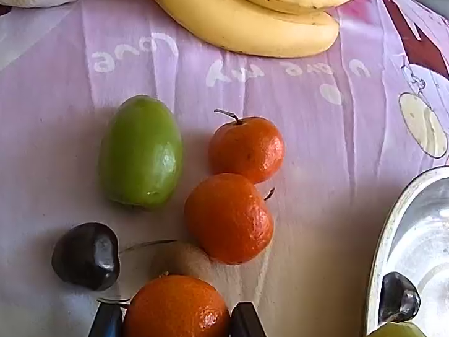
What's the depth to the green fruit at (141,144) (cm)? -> I'd say 15.1 cm.
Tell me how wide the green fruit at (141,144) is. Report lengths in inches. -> My estimate is 1.4 in.
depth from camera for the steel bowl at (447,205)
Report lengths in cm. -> Depth: 22.1 cm.
